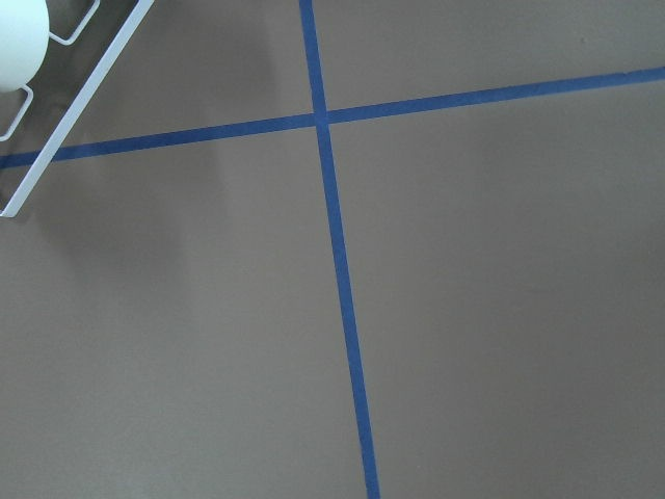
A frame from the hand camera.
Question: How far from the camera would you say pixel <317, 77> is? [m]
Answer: 0.365m

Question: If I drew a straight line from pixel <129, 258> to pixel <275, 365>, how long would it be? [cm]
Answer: 13.8cm

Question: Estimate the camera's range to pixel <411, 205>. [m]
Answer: 0.366m

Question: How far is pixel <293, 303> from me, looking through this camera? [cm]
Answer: 36.7cm

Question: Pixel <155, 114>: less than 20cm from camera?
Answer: No

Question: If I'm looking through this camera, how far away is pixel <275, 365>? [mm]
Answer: 367mm

